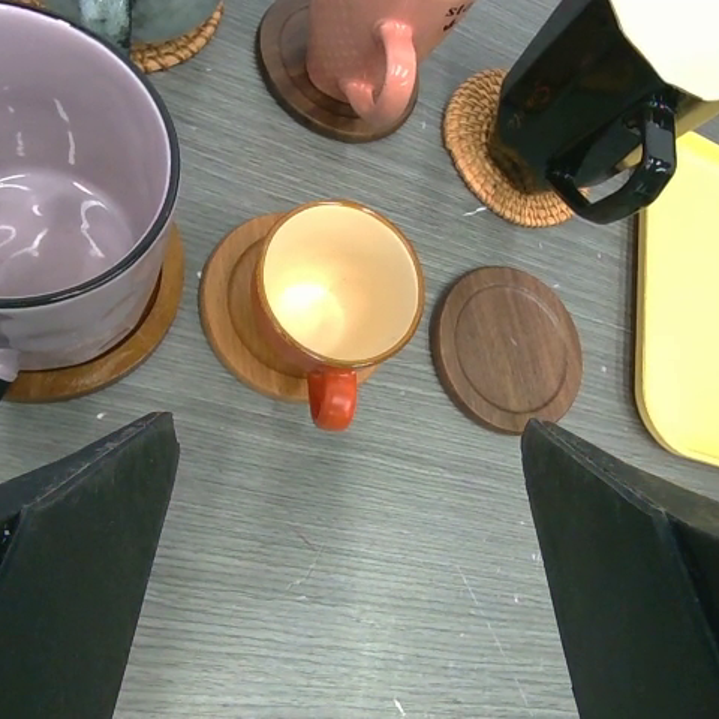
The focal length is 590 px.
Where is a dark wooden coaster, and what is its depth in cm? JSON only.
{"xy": [241, 351], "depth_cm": 24.9}
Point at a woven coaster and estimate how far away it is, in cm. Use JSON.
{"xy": [468, 119], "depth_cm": 33.0}
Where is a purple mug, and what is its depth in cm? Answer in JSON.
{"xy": [29, 153], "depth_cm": 20.4}
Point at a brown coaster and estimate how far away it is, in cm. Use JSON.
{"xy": [504, 340], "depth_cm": 30.2}
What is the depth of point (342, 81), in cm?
27.6
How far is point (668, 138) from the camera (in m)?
0.229
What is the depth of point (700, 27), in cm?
23.2
